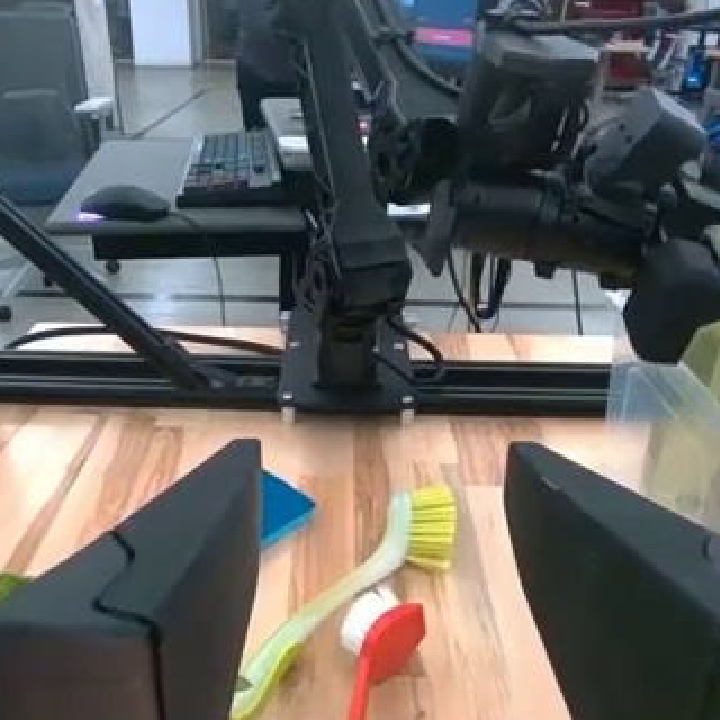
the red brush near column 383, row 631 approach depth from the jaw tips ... 232mm
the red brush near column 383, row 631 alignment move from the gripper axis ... 27mm to the right; 242mm down
